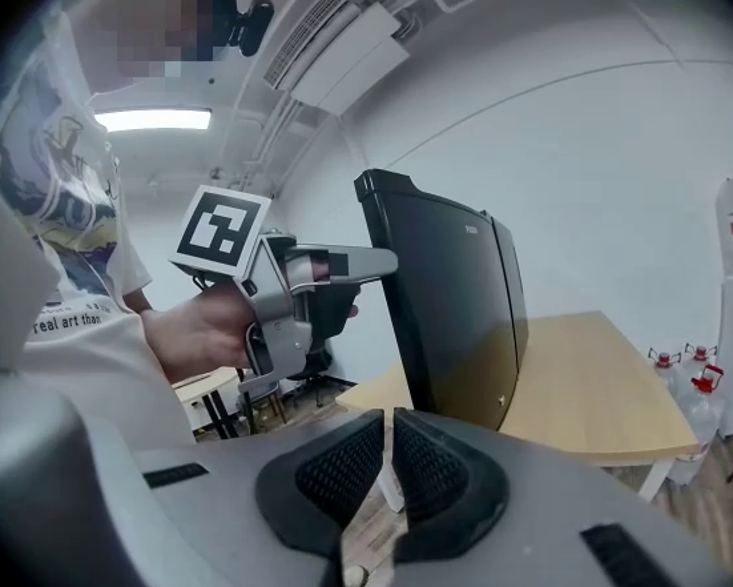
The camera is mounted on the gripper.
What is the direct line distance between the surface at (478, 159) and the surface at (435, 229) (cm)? 130.2 centimeters
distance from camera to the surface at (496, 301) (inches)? 14.9 inches
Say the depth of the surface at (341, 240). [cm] 218.7 centimeters
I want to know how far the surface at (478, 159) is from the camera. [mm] 1068 millimeters
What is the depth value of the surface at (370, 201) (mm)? 206 millimeters
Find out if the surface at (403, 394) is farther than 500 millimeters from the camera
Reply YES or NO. YES
